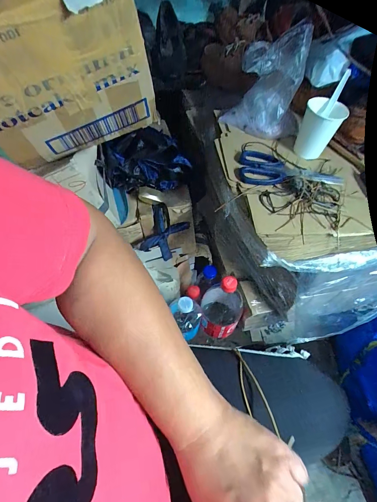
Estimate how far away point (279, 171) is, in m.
0.489
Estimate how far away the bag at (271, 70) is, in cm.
51.1
